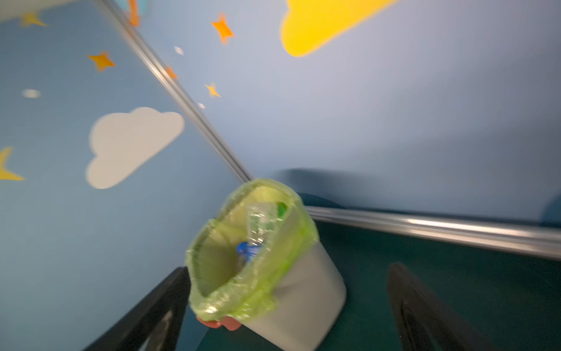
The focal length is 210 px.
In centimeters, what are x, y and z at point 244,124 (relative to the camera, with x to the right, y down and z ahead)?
(-11.2, -15.2, 63.5)

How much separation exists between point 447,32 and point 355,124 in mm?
195

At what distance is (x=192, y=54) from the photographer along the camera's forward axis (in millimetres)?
537

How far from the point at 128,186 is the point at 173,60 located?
0.377 meters

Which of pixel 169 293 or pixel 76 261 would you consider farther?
pixel 76 261

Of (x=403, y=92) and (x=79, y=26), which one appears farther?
(x=79, y=26)

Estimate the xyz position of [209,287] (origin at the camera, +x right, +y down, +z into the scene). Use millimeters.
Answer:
(-134, 198, 414)

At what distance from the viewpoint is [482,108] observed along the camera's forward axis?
11.41 inches

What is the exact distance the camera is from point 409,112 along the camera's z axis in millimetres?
349

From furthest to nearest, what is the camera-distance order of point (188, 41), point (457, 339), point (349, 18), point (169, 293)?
point (188, 41) > point (349, 18) > point (169, 293) > point (457, 339)

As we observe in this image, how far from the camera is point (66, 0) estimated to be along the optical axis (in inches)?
20.43

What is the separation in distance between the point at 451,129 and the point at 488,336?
326 millimetres

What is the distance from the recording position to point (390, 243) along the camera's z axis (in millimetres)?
562

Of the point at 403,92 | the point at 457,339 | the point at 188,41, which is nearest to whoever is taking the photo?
the point at 457,339

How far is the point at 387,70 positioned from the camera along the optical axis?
0.316m

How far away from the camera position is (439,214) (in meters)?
0.468

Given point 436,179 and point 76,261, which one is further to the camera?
point 76,261

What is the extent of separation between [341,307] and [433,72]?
0.486 metres

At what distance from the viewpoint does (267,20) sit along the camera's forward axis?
0.358 m

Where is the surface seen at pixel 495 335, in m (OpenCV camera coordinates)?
(0.352, 0.243, 0.358)

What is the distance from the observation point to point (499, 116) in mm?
285

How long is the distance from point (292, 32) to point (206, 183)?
569mm

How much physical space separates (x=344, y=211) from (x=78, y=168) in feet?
2.393
